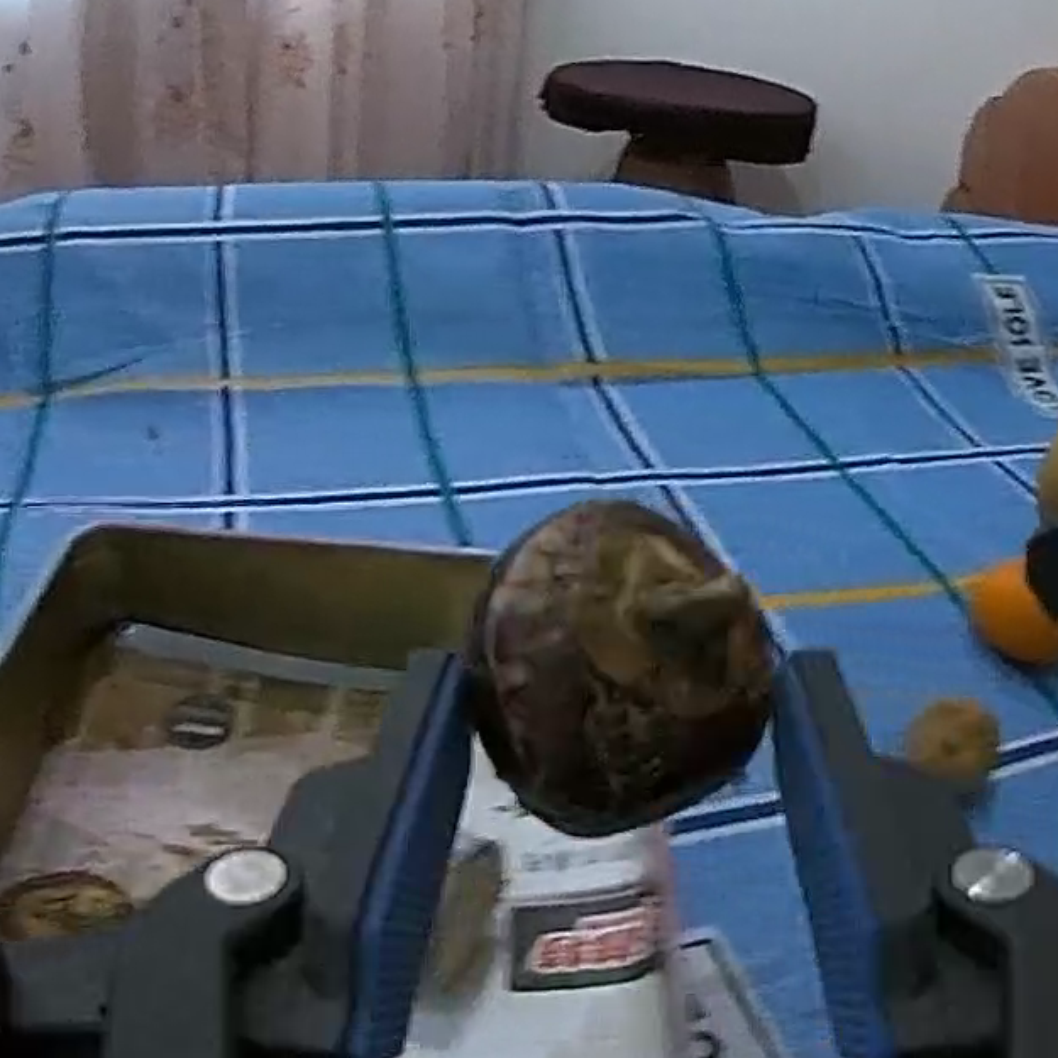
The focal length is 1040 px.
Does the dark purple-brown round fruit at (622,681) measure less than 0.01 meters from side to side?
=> no
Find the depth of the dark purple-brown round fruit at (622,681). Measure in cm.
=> approximately 11.0 centimeters
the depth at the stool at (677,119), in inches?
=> approximately 81.7 inches
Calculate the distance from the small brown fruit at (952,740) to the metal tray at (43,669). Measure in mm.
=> approximately 233 millimeters
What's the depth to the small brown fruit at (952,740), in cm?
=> approximately 25.1 centimeters
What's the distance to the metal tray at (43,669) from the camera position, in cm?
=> approximately 22.4 centimeters
